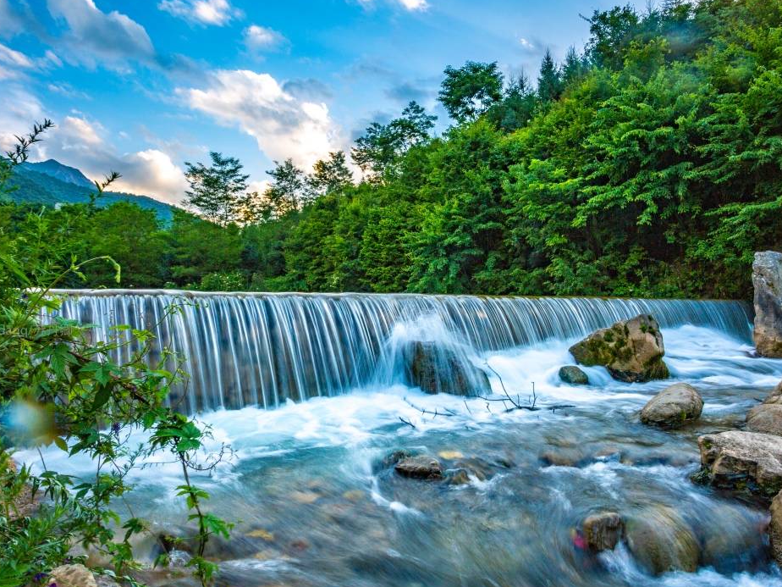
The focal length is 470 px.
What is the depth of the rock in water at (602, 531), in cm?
296.7
